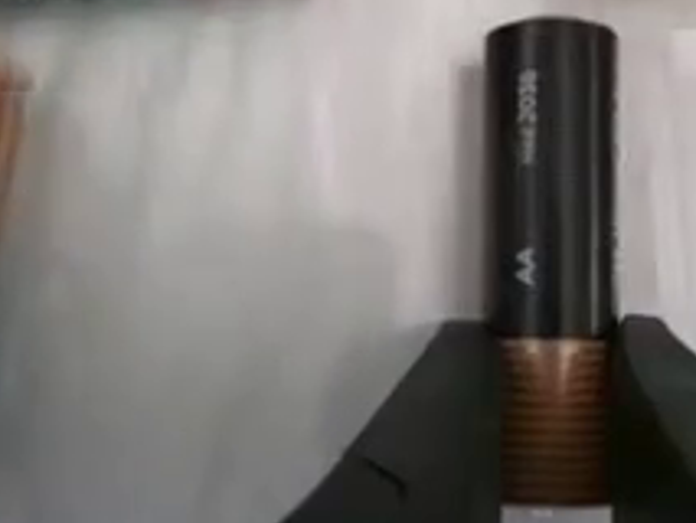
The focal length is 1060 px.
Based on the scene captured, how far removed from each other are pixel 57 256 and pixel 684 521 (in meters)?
0.065

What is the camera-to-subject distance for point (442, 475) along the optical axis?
73mm

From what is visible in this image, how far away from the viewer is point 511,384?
10.0cm

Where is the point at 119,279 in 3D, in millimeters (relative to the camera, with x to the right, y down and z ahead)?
(-22, 2, 108)

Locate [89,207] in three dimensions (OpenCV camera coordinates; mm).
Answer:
(-25, -6, 108)

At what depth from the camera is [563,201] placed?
10.1 centimetres

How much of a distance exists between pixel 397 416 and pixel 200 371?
3.1cm

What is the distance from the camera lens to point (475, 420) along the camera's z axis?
0.082 m

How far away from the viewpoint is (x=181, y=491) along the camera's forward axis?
107mm

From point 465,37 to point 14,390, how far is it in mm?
58

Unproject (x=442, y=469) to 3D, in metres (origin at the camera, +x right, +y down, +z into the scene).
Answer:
(0.007, 0.014, 0.074)

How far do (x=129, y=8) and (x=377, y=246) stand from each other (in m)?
0.035

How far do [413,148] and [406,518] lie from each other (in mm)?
53

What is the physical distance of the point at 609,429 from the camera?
0.316 feet

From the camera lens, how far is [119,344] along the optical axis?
107 mm

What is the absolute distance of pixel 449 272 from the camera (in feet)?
0.365

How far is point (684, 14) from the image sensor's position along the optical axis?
4.58 inches
